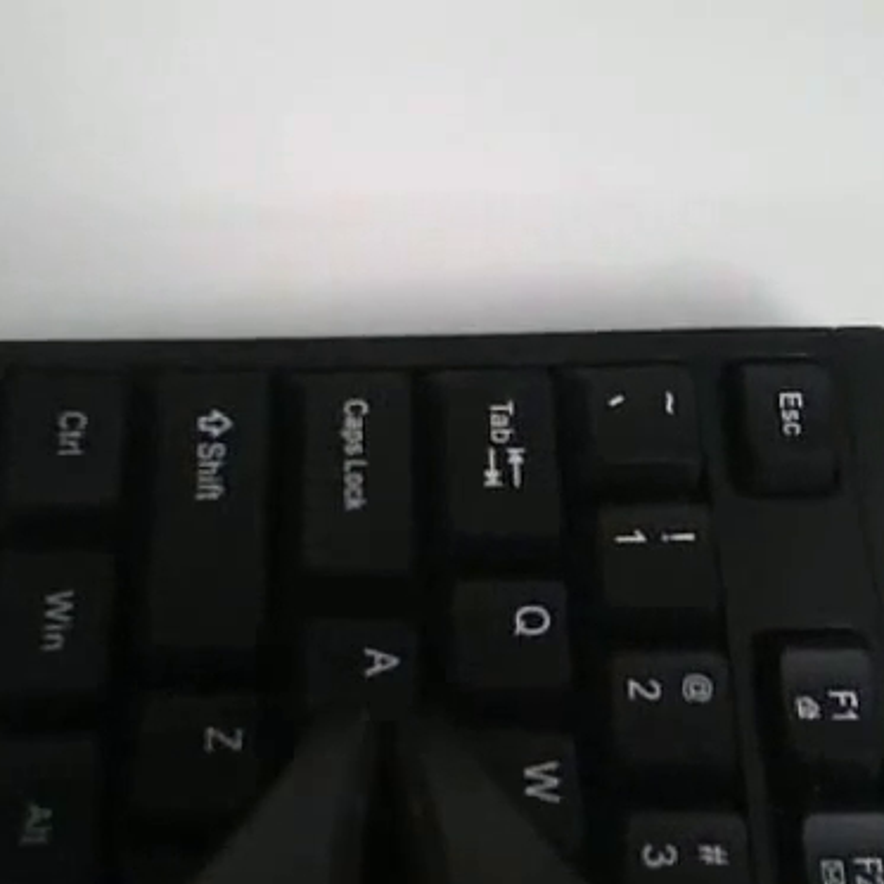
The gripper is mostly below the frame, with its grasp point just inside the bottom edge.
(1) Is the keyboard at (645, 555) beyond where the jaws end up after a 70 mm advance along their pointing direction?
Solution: No
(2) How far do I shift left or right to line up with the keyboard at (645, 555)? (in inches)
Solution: 1.3 in to the right
